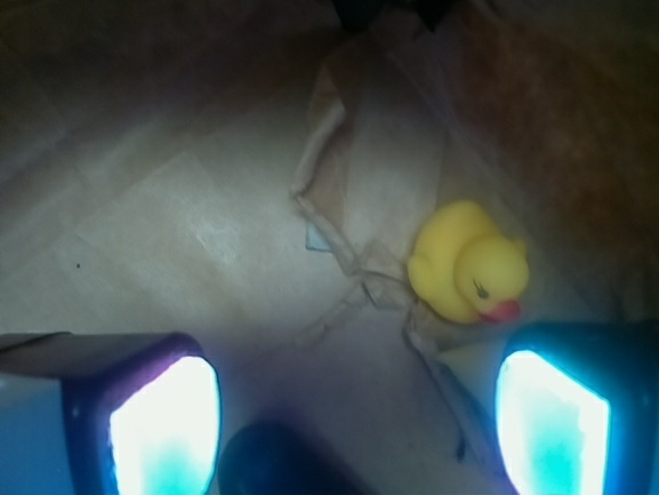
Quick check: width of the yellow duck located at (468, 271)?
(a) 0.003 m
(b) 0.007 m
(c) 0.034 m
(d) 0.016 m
(c)
